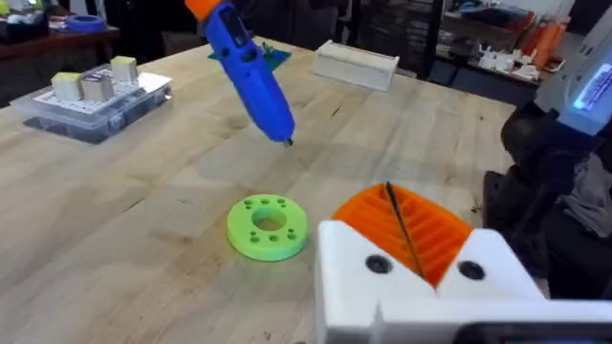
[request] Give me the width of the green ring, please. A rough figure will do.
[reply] 8 centimeters.
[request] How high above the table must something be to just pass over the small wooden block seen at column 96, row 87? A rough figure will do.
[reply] 7 centimeters.
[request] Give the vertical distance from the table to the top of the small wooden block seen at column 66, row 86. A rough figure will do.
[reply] 7 centimeters.
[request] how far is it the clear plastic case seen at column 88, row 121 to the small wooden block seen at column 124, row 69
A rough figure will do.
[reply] 13 centimeters.
